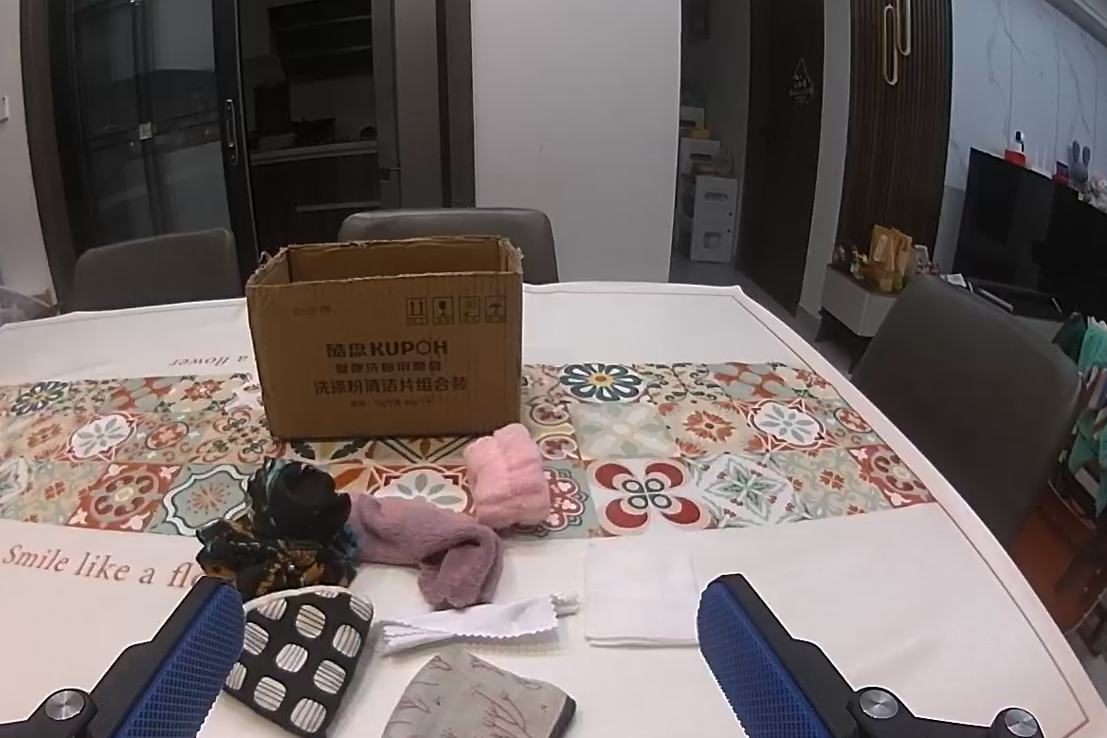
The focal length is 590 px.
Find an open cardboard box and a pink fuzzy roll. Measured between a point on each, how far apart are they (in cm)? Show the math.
Open cardboard box: at (387, 352), depth ≈ 49.0 cm
Pink fuzzy roll: at (507, 475), depth ≈ 41.0 cm
Difference in the image plane ≈ 13.6 cm
Depth difference = 49.0 − 41.0 = 8.0 cm
Total distance = √(difference in the image plane² + depth difference²) = √(13.6² + 8.0²) = 15.8 cm
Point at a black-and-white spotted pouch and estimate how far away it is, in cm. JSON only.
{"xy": [297, 657], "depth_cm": 29.4}
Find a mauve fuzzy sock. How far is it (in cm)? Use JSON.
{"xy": [433, 542], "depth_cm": 37.7}
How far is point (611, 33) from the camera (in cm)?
134.8
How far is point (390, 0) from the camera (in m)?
1.520
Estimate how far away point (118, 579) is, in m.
0.375
